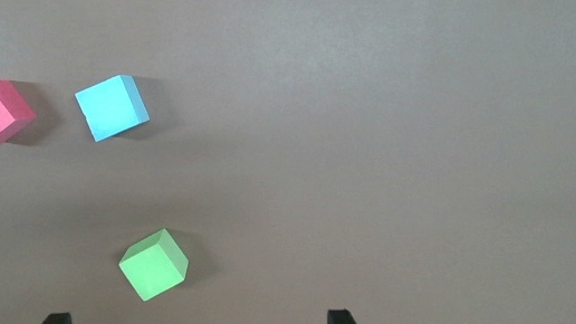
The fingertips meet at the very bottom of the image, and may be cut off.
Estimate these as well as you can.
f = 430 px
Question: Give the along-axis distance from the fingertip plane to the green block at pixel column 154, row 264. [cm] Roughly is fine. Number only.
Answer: 36

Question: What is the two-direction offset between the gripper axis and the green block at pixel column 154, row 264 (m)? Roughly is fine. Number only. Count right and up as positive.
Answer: (-0.08, -0.11)

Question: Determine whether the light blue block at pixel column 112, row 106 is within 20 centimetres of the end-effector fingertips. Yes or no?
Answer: no

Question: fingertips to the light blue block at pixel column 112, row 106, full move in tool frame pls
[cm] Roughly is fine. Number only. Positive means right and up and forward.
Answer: (-12, 8, 35)

